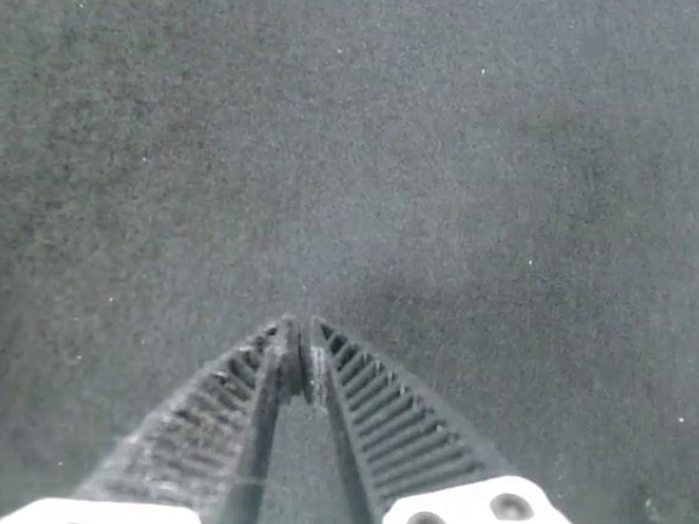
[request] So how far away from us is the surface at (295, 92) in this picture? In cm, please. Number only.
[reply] 18.4
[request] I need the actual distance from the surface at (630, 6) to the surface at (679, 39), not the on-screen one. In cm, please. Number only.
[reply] 2.5
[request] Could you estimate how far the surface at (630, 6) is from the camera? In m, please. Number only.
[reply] 0.224
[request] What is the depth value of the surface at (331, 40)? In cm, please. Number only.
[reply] 19.2
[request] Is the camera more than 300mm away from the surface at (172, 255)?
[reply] No
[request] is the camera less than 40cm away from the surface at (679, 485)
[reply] Yes
